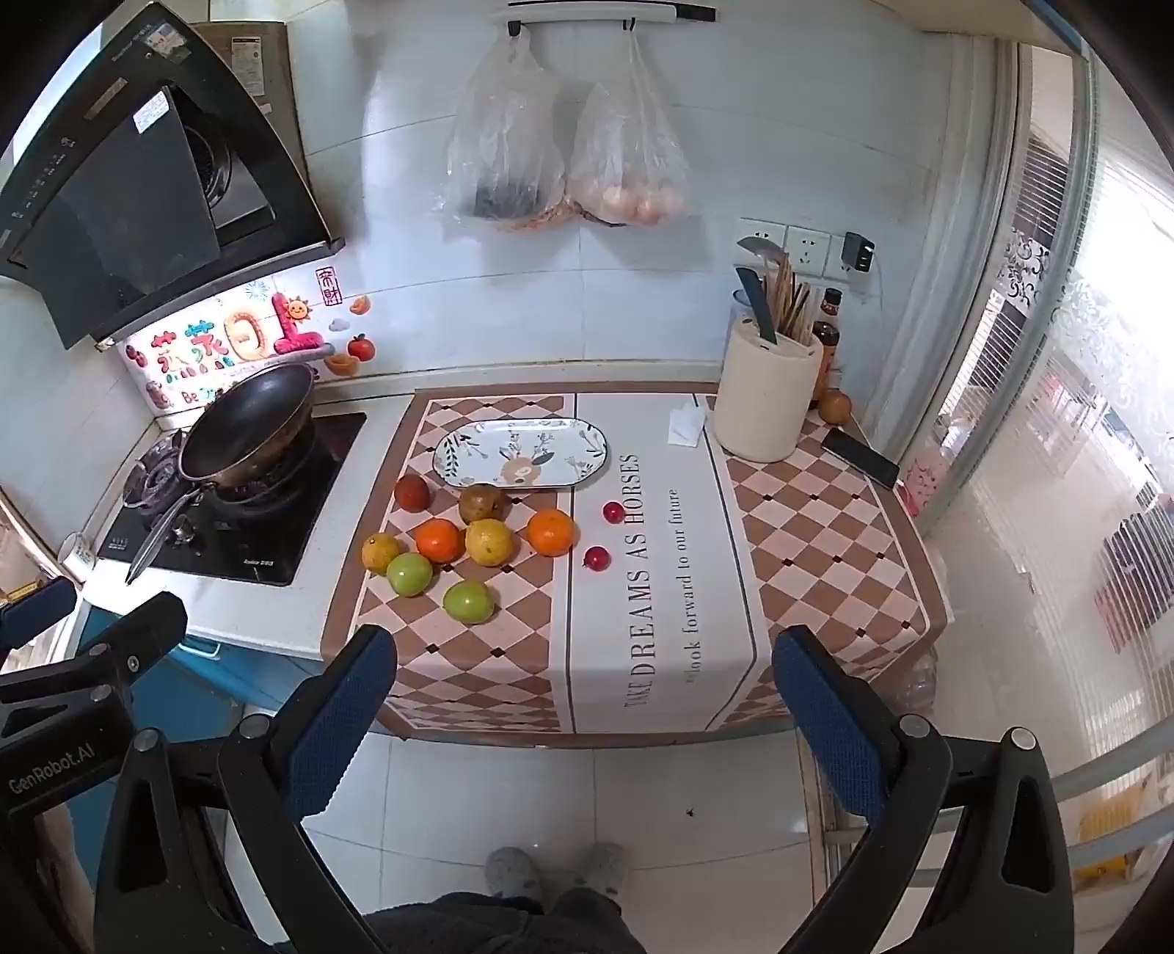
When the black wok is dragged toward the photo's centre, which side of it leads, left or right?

right

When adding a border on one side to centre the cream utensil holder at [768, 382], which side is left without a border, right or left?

left

